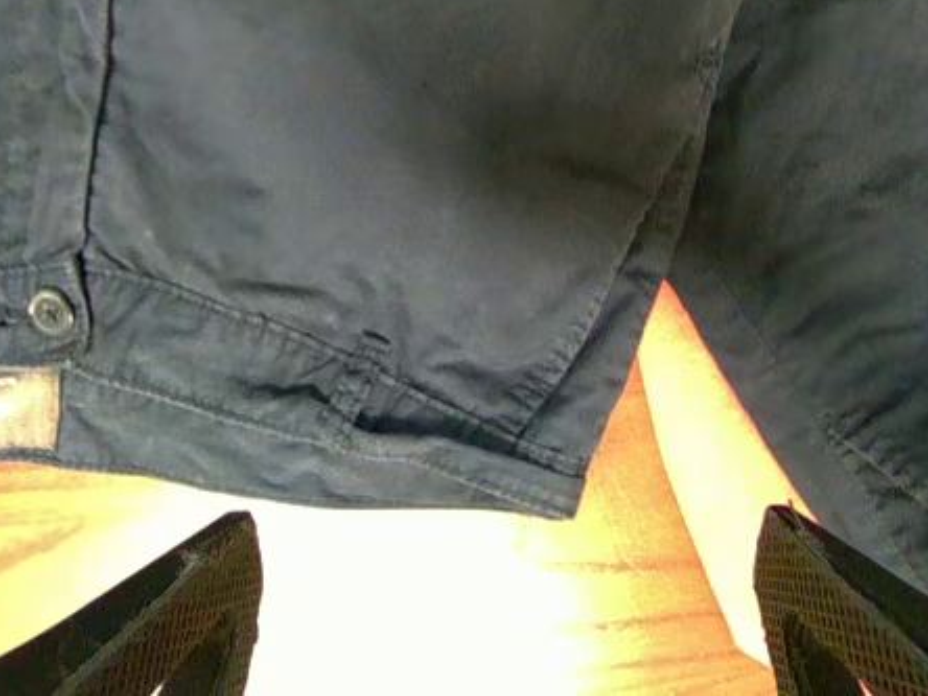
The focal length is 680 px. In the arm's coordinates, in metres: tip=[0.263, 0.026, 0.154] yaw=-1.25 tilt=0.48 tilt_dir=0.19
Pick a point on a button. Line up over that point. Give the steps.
Button: at (47, 310)
Where the gripper would land: (476, 431)
Gap right in the image ≈ -0.155 m
Gap up in the image ≈ 0.043 m
Image right, in the arm's axes = (cos(yaw), sin(yaw)) = (cos(-1.25), sin(-1.25)) = (0.315, -0.949)
Image up, in the arm's axes = (-sin(yaw), cos(yaw)) = (0.949, 0.315)
Move = gap right × image right + gap up × image up = -0.155 × (0.315, -0.949) + 0.043 × (0.949, 0.315) = (-0.008, 0.161) m
New position = tip + move = (0.263, 0.026) + (-0.008, 0.161) = (0.255, 0.187) m
Length of the move = √((-0.008)² + 0.161²) = 0.161 m
Lined up before moving (within 0.02 m)? 0.161 ≥ 0.02, so no
